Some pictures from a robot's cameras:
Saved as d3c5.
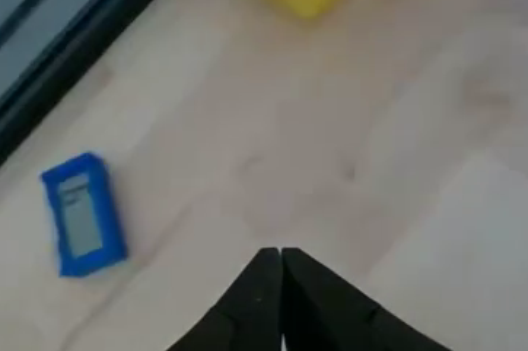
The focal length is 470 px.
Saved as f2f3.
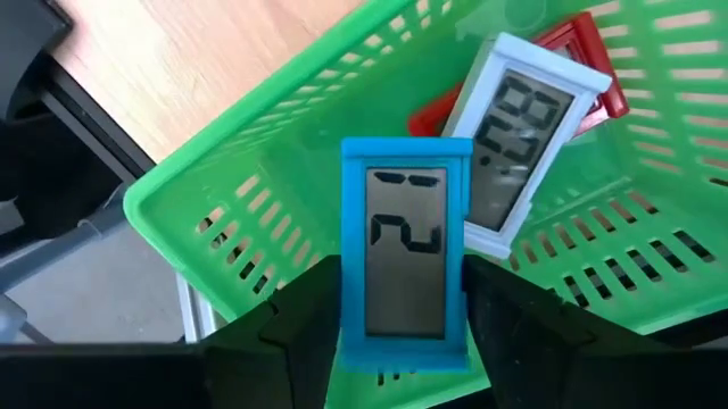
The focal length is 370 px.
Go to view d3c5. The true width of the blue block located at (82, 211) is 3.5 cm.
